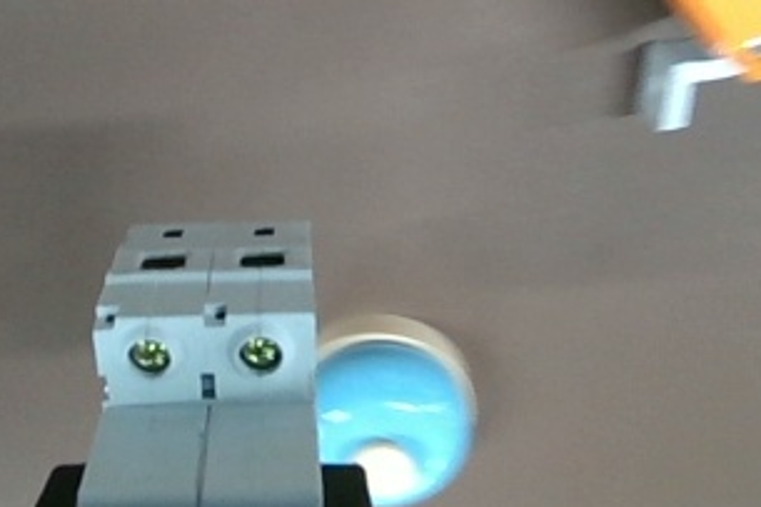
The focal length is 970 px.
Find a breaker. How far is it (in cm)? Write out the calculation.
Pixel: (200, 503)
Endpoints: (80, 495), (319, 485)
Apparent span = √((319 - 80)² + (495 - 485)²) = 239 px
Physical span ≈ 3.6 cm
Distance from the camera = focal length · physical span / apparent span = 970 · 3.6 / 239 = 14.6 cm
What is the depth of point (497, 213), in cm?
31.7
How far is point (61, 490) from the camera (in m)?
0.148
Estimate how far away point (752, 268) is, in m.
0.317
